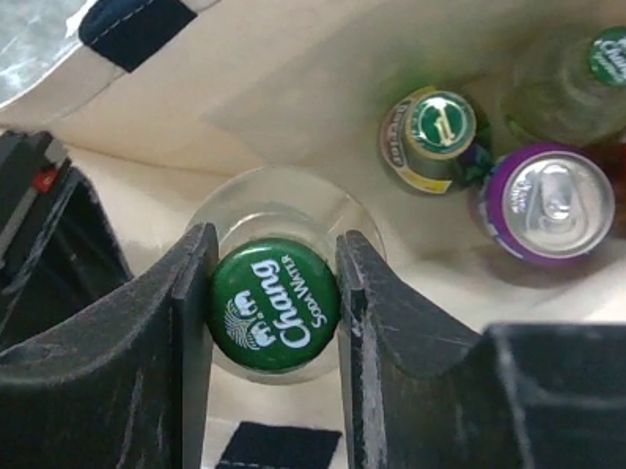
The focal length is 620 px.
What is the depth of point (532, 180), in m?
0.317
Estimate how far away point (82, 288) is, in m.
0.199
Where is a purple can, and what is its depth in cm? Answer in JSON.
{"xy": [548, 200], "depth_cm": 31.4}
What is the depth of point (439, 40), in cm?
35.6
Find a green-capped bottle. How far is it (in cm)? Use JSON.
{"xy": [279, 219], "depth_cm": 14.5}
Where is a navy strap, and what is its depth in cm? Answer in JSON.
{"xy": [131, 22], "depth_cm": 21.7}
